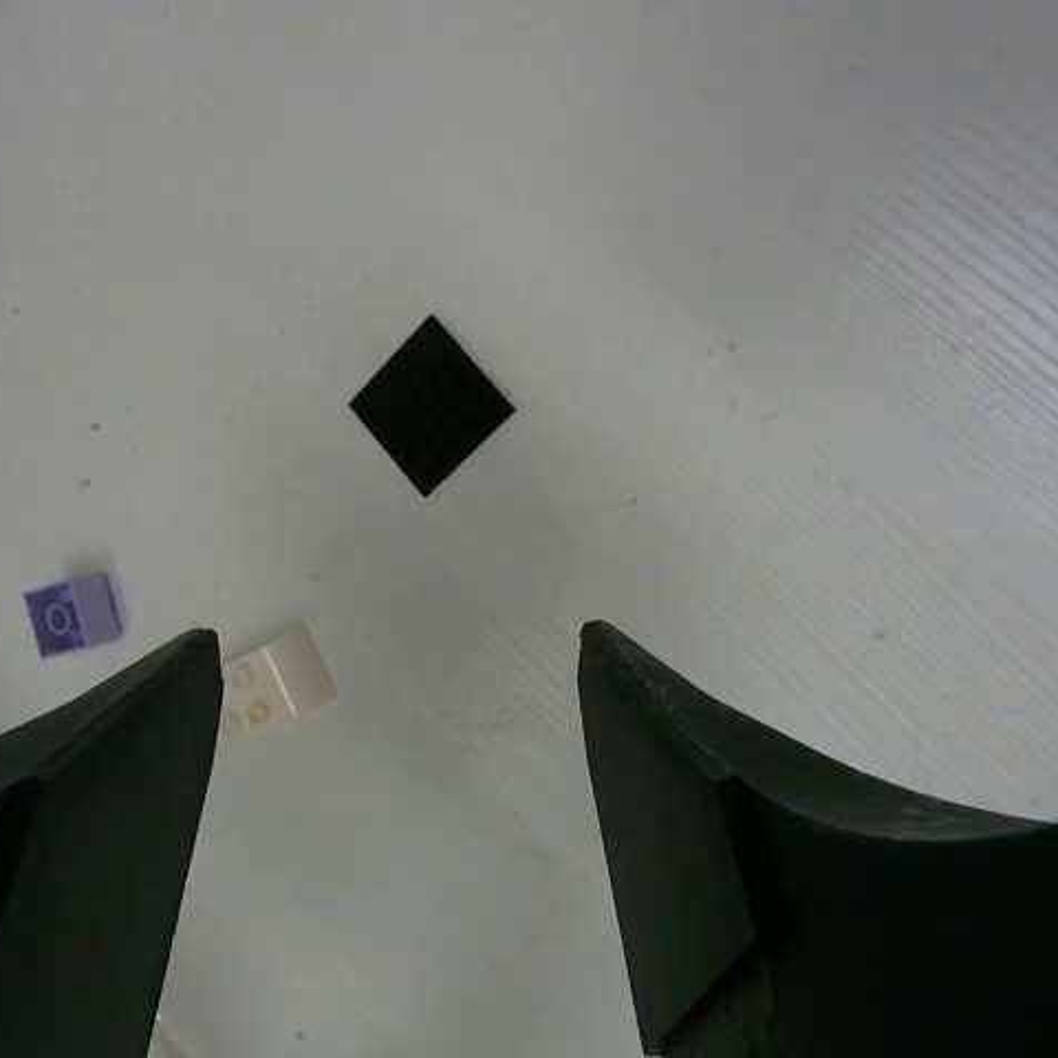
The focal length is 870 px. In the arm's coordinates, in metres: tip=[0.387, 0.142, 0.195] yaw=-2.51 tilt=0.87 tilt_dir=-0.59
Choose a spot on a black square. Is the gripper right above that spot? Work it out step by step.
Black square: at (428, 406)
Spot straight below the gripper: (602, 557)
Gap right in the image ≈ -0.063 m
Gap up in the image ≈ 0.054 m
Image right, in the arm's axes = (cos(yaw), sin(yaw)) = (cos(-2.51), sin(-2.51)) = (-0.807, -0.590)
Image up, in the arm's axes = (-sin(yaw), cos(yaw)) = (0.590, -0.807)
Move = gap right × image right + gap up × image up = -0.063 × (-0.807, -0.590) + 0.054 × (0.590, -0.807) = (0.083, -0.006) m
Target = tip + move = (0.387, 0.142) + (0.083, -0.006) = (0.470, 0.136) m
Distance to move = √(0.083² + (-0.006)²) = 0.083 m
Lined up (within 0.02 m)? 0.083 ≥ 0.02, so no
